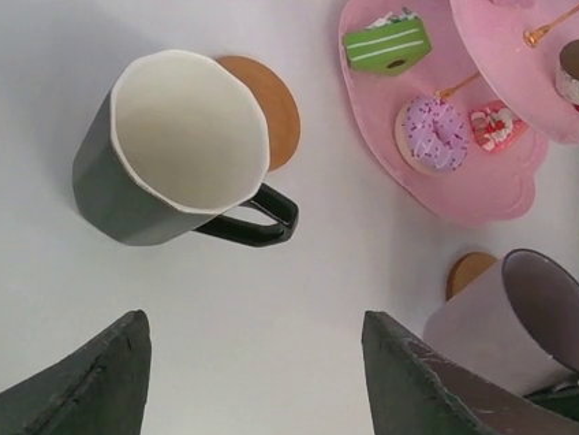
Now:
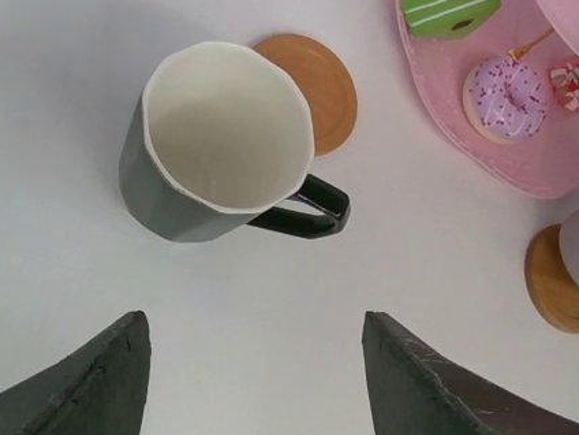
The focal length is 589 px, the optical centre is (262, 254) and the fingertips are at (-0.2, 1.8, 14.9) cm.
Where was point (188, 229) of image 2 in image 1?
[142, 229]
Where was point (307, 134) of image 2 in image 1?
[264, 145]
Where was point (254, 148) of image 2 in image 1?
[213, 154]
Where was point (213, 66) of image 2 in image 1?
[179, 73]
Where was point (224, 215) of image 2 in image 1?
[183, 214]
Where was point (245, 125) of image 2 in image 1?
[205, 131]
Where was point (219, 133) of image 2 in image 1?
[175, 140]
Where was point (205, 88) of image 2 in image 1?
[170, 92]
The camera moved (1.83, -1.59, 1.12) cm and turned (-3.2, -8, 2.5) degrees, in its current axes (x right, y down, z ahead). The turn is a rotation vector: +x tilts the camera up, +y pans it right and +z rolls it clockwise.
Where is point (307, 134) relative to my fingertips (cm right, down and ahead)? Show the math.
Match in image 1: (264, 145)
Lens distortion: small
Corrected for the turn = (264, 145) rotated by (3.2, 8, -2.5) degrees = (342, 107)
Shift in x = 342 - 307 = 35 px
Pixels from centre = 342 - 262 = 80 px
Depth = (focal length × move right - pixels from centre × move ahead) / shift = (589 × 1.83 - 80 × 1.12) / 35 = (1077.87 - 89.6) / 35 = 988.27 / 35 = 28.2 cm
Right of the camera = (x - centre x) × depth / focal length = (307 - 262) × 28.2 / 589 = 2.2 cm
Down from the camera = (y - centre y) × depth / focal length = (134 - 254) × 28.2 / 589 = -5.7 cm
From the fingertips = (right, down, depth) - fingertips = (2.2, -5.7, 28.2) - (-0.2, 1.8, 14.9) = (2.4, -7.5, 13.3) cm
Between the fingers? no
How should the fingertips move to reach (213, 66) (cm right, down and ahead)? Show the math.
Match in image 1: (179, 73)
Lens distortion: small
Corrected for the turn = (179, 73) rotated by (3.2, 8, -2.5) degrees = (252, 41)
Shift in x = 252 - 213 = 39 px
Pixels from centre = 252 - 262 = -10 px
Depth = (focal length × move right - pixels from centre × move ahead) / shift = (589 × 1.83 - (-10) × 1.12) / 39 = (1077.87 - (-11.2)) / 39 = 1089.07 / 39 = 27.9 cm
Right of the camera = (x - centre x) × depth / focal length = (213 - 262) × 27.9 / 589 = -2.3 cm
Down from the camera = (y - centre y) × depth / focal length = (66 - 254) × 27.9 / 589 = -8.9 cm
From the fingertips = (right, down, depth) - fingertips = (-2.3, -8.9, 27.9) - (-0.2, 1.8, 14.9) = (-2.1, -10.7, 13.0) cm
Between the fingers? no
